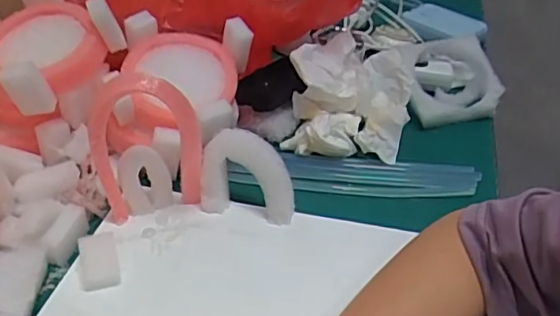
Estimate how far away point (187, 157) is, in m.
0.41
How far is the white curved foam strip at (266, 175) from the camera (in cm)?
45.5
